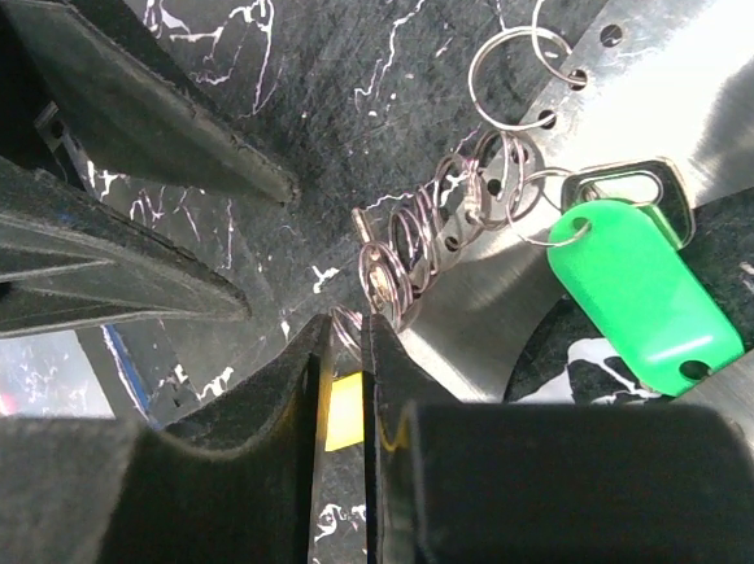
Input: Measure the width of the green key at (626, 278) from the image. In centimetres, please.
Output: 2 cm.
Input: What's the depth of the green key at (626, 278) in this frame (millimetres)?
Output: 114 mm.
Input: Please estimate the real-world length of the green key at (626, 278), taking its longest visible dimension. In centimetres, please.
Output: 4 cm.
